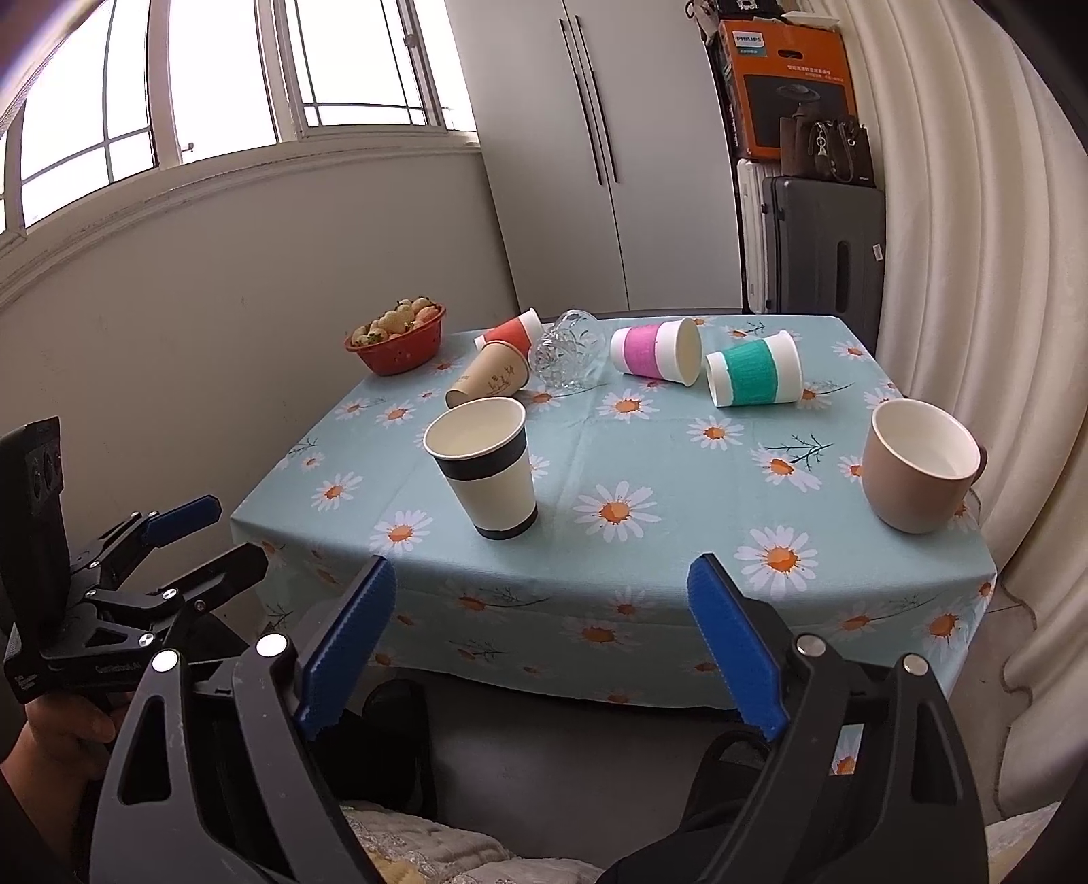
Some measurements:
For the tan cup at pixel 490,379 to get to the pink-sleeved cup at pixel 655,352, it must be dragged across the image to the right.
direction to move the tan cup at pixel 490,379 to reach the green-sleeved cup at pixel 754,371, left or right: right
